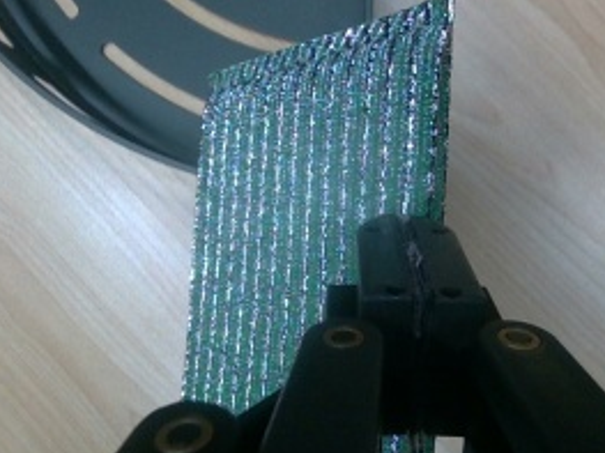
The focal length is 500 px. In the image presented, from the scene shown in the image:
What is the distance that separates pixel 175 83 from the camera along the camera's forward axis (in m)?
0.250

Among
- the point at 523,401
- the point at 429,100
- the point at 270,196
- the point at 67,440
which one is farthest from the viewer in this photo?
the point at 67,440

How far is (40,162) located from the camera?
26.0 centimetres

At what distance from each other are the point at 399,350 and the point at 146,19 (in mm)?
231

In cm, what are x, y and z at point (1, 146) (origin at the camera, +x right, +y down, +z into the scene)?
(-14.9, -4.0, 26.4)

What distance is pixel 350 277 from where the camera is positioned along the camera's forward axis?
0.429 ft

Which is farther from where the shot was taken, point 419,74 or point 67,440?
point 67,440

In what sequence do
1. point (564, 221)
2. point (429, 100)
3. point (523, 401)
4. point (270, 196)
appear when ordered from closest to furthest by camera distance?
point (523, 401) < point (429, 100) < point (270, 196) < point (564, 221)

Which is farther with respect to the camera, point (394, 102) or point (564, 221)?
point (564, 221)

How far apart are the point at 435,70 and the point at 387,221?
0.120ft

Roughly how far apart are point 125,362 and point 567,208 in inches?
8.72

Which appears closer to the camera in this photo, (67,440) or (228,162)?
(228,162)

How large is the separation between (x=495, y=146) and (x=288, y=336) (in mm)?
140

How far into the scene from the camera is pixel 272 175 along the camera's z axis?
162 mm

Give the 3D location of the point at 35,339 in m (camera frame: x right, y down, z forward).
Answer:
(-0.130, 0.056, 0.257)

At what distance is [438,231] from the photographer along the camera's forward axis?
0.338ft

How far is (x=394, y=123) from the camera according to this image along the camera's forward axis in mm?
124

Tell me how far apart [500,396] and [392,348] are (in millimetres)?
21

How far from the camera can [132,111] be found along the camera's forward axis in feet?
0.827

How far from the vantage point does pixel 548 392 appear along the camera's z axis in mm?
58

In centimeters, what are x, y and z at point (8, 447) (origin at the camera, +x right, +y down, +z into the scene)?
(-14.3, 10.9, 25.7)

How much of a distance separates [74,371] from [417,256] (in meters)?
0.218

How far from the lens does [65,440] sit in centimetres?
25.2
